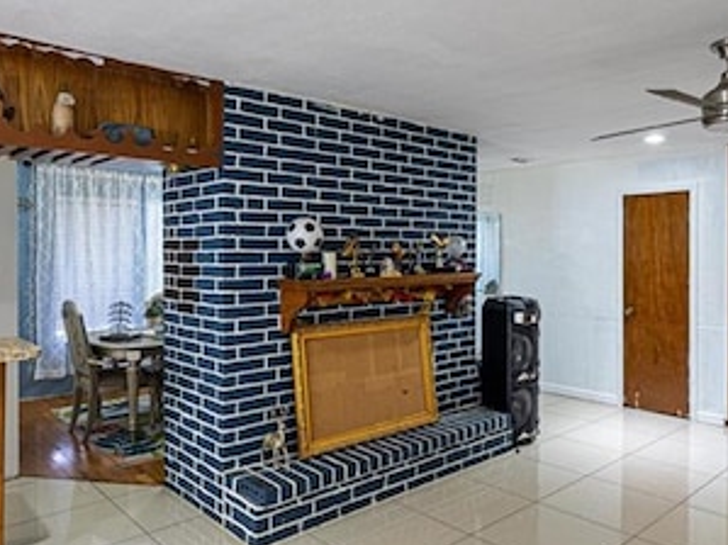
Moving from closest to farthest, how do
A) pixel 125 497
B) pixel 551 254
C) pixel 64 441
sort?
pixel 125 497, pixel 64 441, pixel 551 254

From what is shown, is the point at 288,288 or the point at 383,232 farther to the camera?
the point at 383,232

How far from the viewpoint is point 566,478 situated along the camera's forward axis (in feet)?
13.9

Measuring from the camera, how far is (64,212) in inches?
263

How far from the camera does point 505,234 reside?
6.92m

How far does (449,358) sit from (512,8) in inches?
118

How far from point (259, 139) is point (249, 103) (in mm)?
211

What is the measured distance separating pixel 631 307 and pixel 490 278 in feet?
5.28

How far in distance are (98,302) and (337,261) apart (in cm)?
392

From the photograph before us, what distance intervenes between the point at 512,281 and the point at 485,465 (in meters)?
2.81

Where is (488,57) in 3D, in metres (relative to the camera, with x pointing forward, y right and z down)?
(2.85, 0.58, -1.00)

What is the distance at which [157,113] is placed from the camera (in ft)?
11.1

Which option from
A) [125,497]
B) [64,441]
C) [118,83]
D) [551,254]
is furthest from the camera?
[551,254]

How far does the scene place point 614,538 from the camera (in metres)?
3.37

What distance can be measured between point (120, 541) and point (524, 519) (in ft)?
6.94

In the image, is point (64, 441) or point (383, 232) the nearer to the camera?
point (383, 232)

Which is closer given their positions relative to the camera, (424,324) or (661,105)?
(661,105)

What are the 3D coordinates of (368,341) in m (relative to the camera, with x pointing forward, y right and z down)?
(4.25, 0.05, 0.44)

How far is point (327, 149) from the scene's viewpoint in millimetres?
3975

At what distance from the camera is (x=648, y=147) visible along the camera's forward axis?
537 centimetres

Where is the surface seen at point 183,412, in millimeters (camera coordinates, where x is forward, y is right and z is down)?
(3972, -1048, 808)

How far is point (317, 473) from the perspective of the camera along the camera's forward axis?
142 inches

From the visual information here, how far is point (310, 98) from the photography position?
3809mm
